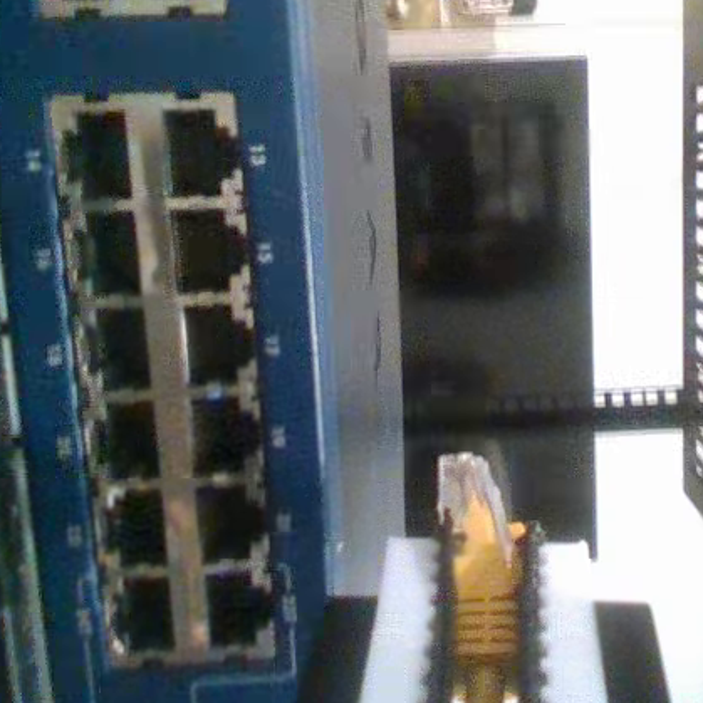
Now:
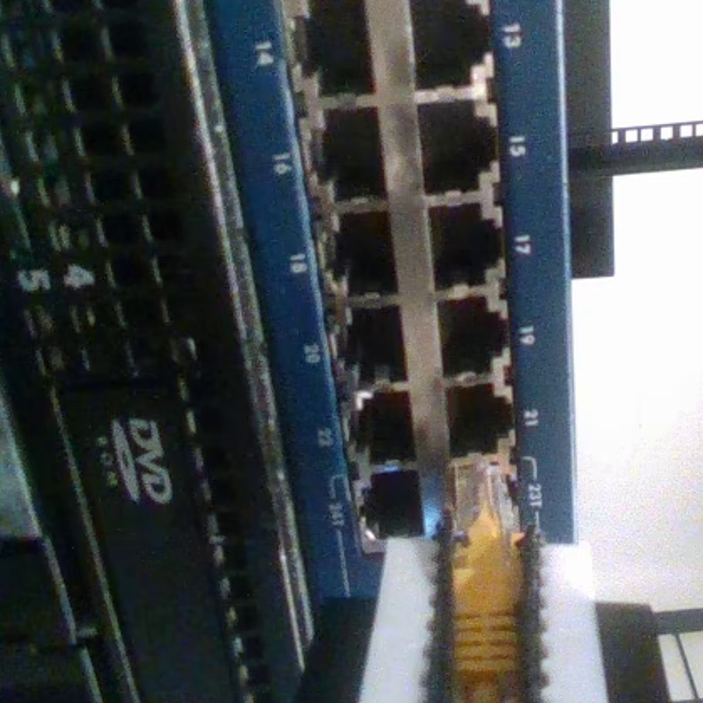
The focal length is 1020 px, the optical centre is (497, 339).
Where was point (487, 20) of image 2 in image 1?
[235, 141]
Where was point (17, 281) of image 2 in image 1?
out of view
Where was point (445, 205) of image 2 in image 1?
[198, 305]
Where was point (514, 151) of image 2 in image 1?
[262, 258]
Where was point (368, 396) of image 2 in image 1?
[119, 493]
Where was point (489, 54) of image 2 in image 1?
[237, 170]
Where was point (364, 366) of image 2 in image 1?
[117, 462]
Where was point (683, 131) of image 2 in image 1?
[635, 399]
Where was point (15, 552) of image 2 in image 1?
out of view
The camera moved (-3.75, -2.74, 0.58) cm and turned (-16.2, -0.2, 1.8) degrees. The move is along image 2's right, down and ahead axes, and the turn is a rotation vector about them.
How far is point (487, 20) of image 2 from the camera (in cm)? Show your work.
In image 1: (235, 141)
Lens distortion: small
With the camera's turn undone = (235, 141) rotated by (16.2, 0.2, -1.8) degrees = (201, -175)
Disparity in x = 201 - 487 = -286 px
Pixels from centre = 201 - 497 = -296 px
Depth = (focal length · move right - pixels from centre · move ahead) / disparity = (1020 · (-3.75) - (-296) · 0.58) / (-286) = (-3825 - (-171.68)) / (-286) = -3653.32 / (-286) = 12.8 cm
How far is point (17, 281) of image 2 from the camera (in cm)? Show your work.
In image 1: out of view, so can't triangulate
Depth ≈ 12.6 cm
